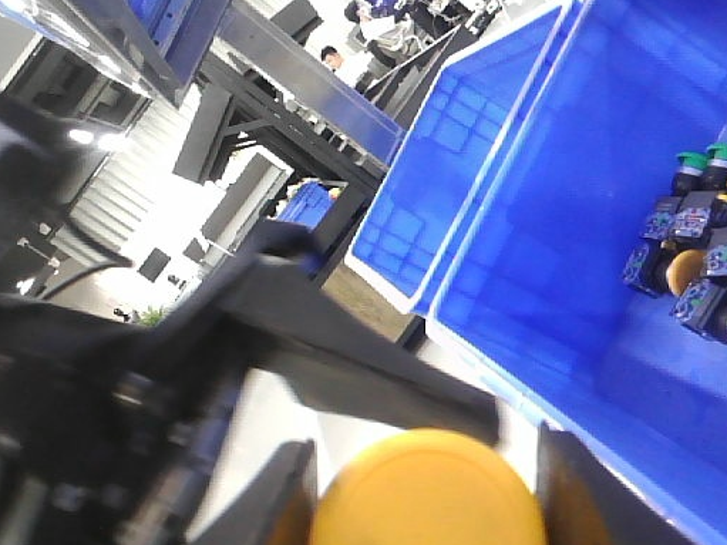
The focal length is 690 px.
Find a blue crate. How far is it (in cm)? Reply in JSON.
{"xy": [423, 209], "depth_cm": 100.8}
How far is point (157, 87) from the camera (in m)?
0.792
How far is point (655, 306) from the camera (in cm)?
57.9
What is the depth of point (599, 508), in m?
0.087
